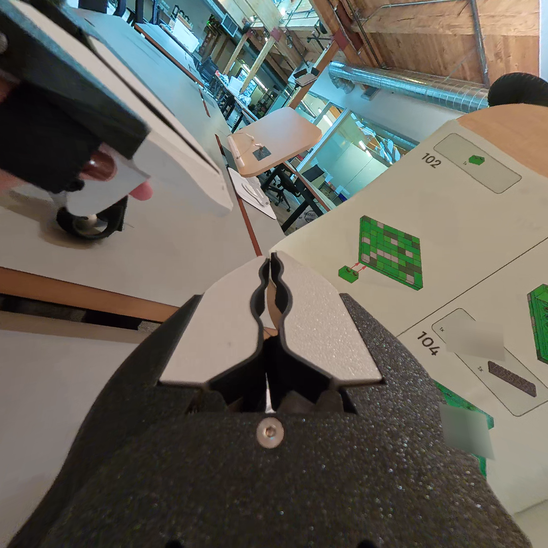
Q: checking depth order, the surface at (x=120, y=503) or the surface at (x=246, y=317) nearer the camera?
A: surface at (x=120, y=503)
Q: depth from camera for the surface at (x=273, y=399)
Report lengths in millimeters.
A: 223
Q: What's the camera's distance to the surface at (x=273, y=148), in millimeters?
A: 628
Q: I need to know if the surface at (x=2, y=415) is closer than 95 mm to the camera.
A: No
Q: Could you estimate how far the surface at (x=16, y=479) is from the camera, in millimeters?
A: 148
Q: Measure the straight-line distance from the surface at (x=16, y=479) to the surface at (x=273, y=399). Report lengths in millimeters.
A: 181
